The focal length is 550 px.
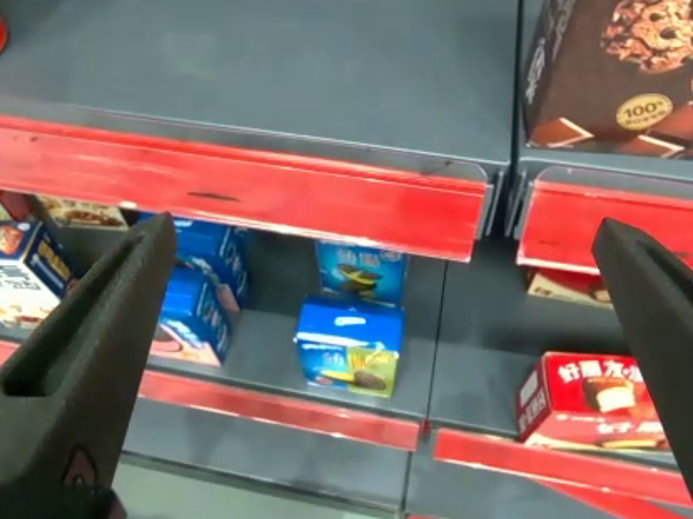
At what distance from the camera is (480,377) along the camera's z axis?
60.5 cm

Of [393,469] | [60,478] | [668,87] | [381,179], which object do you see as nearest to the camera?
[60,478]

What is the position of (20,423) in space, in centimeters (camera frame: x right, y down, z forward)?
(-4.3, 2.2, 7.2)

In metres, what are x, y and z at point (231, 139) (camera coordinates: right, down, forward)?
(-0.057, -0.060, 0.269)

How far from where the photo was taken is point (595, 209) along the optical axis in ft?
0.777

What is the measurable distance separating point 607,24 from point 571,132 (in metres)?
0.053

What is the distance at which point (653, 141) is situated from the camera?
22.8cm

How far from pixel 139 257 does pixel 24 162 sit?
9.61 inches

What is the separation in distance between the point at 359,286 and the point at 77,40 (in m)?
0.392

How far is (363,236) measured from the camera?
0.274 m

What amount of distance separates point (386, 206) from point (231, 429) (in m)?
0.816

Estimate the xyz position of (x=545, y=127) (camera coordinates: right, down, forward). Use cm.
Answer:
(8.5, -5.7, 23.2)

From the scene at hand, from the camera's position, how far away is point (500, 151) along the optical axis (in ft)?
0.830

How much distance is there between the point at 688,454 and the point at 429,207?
0.575 ft

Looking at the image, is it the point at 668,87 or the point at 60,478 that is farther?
the point at 668,87

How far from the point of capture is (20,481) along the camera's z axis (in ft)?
0.216

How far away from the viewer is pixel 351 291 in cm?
63.7

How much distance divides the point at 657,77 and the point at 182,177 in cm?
21.6

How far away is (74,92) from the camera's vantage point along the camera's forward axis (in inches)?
11.15

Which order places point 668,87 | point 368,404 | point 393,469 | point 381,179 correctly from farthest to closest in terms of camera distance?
point 393,469
point 368,404
point 381,179
point 668,87

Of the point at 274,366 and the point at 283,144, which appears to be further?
the point at 274,366

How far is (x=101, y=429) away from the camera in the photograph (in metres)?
0.087

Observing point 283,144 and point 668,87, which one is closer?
point 668,87
